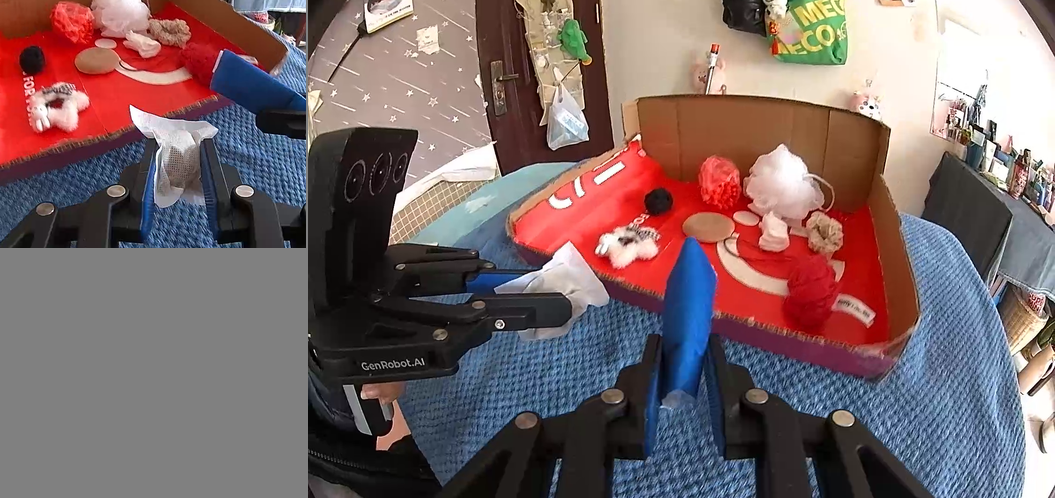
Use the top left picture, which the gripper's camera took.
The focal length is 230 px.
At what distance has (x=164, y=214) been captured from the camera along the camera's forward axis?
0.171 m

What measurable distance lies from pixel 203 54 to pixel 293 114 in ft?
0.542

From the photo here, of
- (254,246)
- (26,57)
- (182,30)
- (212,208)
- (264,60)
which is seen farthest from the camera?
(182,30)

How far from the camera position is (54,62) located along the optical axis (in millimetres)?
277

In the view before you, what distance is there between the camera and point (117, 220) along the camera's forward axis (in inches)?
2.95

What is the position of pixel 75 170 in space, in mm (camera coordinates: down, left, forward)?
(40, 65, 188)

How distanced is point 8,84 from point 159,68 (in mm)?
191

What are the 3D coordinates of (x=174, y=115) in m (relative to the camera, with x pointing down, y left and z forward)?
(-0.007, -0.017, 0.185)

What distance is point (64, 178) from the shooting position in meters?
0.181

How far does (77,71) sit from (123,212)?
226 millimetres

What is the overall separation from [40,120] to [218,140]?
0.169m

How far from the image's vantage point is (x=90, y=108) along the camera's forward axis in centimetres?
23.1

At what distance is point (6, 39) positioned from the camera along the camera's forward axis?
303mm

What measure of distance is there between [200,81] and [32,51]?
21.0 centimetres

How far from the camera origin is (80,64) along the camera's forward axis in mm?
263

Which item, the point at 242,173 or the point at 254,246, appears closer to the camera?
the point at 254,246

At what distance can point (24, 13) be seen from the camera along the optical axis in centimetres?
29.3

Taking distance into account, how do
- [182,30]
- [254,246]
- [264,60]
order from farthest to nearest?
1. [182,30]
2. [264,60]
3. [254,246]

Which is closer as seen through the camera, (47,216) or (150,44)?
(47,216)

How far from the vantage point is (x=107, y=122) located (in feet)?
0.723

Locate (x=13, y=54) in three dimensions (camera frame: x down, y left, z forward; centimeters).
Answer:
(-9.1, 20.4, 28.4)

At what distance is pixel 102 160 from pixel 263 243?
160 millimetres

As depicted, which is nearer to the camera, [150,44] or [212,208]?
[212,208]
